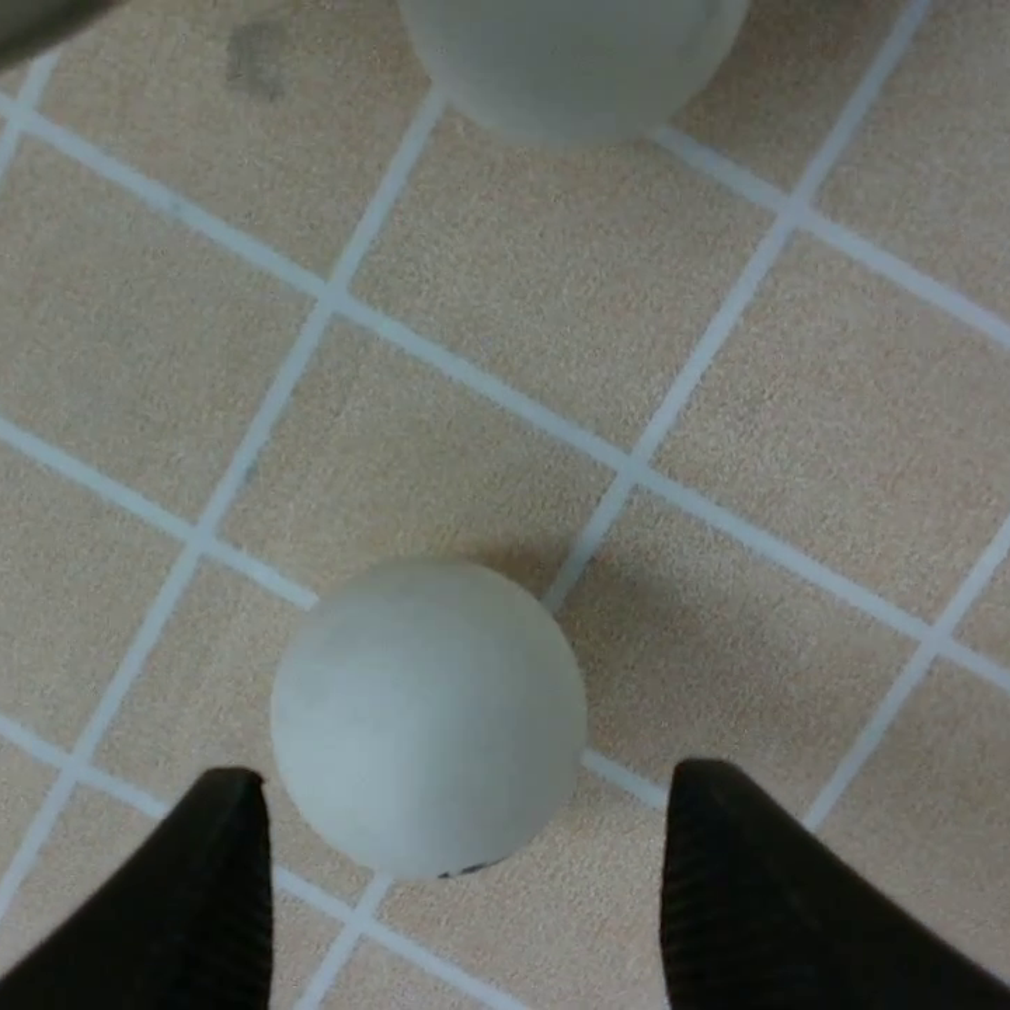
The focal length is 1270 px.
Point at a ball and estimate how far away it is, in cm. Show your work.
Position in the image: (425, 685)
Endpoints: (428, 559), (428, 877)
Span in pixels = 877 - 559 = 318 px
Actual span ≈ 3.9 cm
Distance from the camera = focal length × actual span / span in pixels = 1270 × 3.9 / 318 = 15.6 cm
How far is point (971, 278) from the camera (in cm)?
16.7
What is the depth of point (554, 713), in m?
0.15
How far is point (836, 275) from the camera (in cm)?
16.8
